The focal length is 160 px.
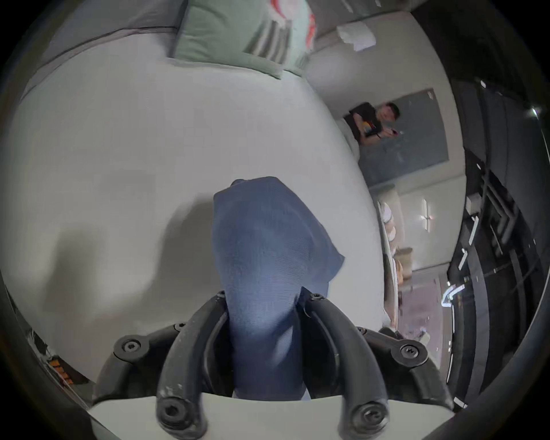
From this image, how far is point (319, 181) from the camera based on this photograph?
0.37 meters

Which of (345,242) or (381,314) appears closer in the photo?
(345,242)

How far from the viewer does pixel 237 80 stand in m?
0.23

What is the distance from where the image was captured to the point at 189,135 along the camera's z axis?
13.9 cm

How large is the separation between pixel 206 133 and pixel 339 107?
109.35 inches

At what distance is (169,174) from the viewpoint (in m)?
0.12

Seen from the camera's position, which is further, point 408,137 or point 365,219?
point 408,137

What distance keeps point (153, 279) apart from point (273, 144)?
0.829ft

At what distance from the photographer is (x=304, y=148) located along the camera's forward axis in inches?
14.01

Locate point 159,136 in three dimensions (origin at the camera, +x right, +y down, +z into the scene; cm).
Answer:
(-10.8, -7.8, 11.4)

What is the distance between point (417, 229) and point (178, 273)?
4776mm

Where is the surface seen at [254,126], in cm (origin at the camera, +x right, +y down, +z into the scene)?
(-3.3, -14.7, 22.8)

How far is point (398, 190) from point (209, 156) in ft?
12.22

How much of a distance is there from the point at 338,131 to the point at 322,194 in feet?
2.94

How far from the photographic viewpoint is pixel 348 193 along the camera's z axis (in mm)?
585

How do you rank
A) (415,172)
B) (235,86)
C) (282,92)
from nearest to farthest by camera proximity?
(235,86), (282,92), (415,172)

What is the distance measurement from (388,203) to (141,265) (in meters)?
3.61

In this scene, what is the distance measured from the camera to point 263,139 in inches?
9.29

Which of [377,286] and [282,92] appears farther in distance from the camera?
[377,286]

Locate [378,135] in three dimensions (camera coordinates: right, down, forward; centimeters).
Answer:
(105.9, -87.0, 130.6)

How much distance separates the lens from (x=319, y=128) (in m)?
0.55

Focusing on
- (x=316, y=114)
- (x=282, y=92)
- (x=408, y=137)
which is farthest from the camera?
(x=408, y=137)

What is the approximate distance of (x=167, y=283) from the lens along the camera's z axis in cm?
9.9
